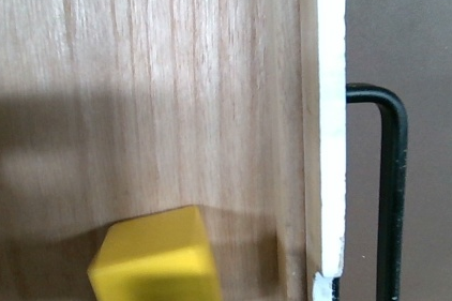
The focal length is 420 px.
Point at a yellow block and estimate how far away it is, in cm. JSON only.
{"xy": [152, 270], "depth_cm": 16.3}
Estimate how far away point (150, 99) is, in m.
0.208
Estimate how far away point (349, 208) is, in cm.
33.5
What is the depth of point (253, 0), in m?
0.192
